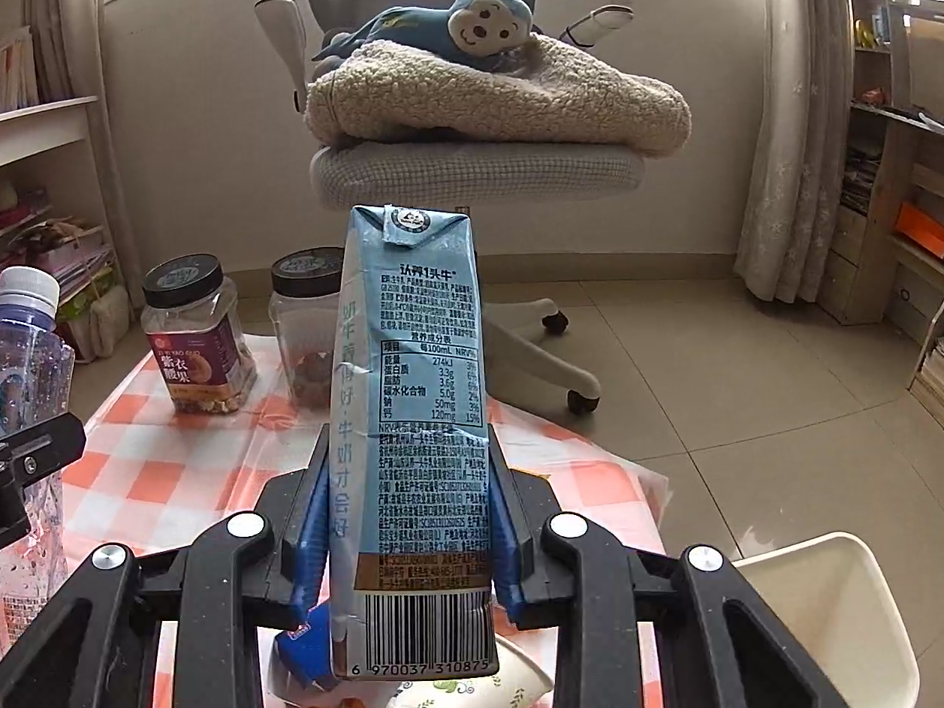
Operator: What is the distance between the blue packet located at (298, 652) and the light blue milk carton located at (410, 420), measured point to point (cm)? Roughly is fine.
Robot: Approximately 21 centimeters
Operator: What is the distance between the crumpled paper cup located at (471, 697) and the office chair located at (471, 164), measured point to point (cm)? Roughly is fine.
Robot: Approximately 50 centimeters
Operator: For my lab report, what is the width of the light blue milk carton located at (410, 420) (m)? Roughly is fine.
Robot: Approximately 0.03 meters
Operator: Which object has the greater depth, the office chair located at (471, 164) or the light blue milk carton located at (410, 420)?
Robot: The office chair
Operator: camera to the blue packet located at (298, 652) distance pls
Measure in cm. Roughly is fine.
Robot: Approximately 21 centimeters
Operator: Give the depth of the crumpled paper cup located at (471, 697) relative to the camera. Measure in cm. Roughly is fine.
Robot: Approximately 19 centimeters
